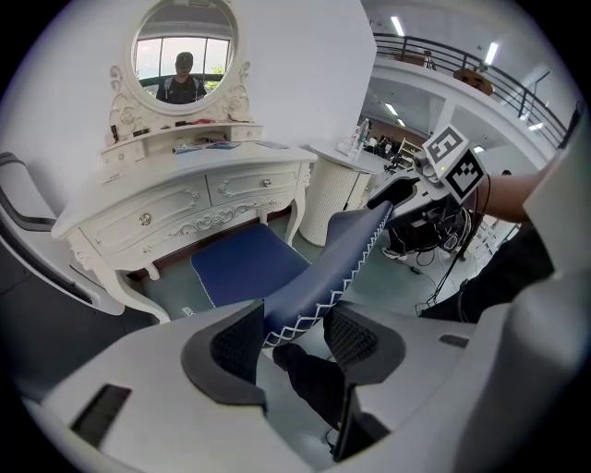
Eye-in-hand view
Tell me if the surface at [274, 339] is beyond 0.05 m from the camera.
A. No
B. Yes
B. Yes
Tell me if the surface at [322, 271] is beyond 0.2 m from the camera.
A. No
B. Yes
A. No
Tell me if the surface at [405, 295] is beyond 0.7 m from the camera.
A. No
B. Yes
B. Yes
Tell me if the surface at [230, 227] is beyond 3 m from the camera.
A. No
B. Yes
A. No
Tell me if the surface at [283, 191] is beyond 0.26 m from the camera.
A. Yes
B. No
A. Yes
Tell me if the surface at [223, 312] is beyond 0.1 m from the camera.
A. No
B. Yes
A. No
